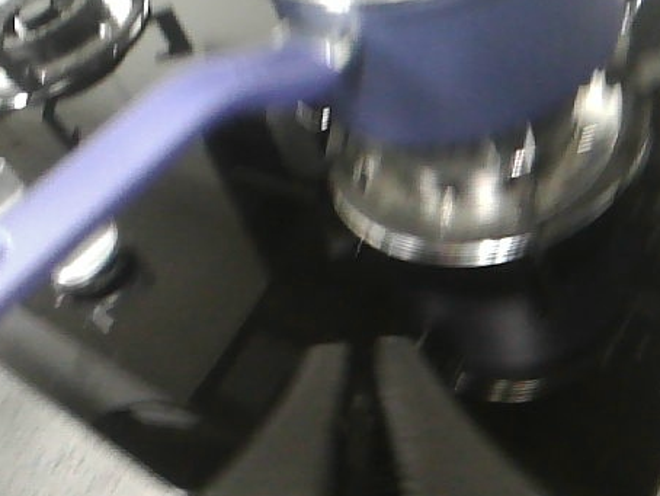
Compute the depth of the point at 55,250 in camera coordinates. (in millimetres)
~219 millimetres
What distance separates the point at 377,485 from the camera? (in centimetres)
~7.9 centimetres
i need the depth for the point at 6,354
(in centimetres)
~41.4 centimetres
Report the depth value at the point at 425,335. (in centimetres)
~33.8 centimetres
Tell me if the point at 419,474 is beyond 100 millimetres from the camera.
No
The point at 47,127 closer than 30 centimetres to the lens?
No
